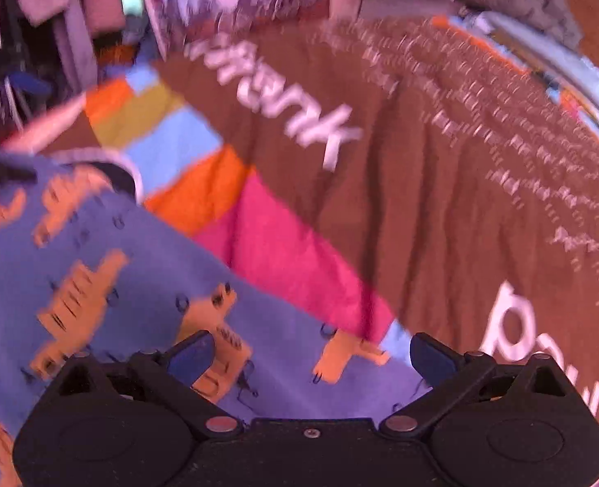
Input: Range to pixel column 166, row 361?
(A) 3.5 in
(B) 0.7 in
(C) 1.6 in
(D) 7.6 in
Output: (A)
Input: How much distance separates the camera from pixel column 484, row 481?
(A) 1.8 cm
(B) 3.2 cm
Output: (B)
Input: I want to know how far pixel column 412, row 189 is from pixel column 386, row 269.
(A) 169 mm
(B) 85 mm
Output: (B)
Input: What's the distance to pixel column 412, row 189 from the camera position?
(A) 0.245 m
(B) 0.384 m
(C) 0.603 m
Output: (A)
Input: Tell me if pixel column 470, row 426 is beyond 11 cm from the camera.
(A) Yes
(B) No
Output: (B)
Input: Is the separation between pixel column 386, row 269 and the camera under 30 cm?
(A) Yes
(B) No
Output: (A)
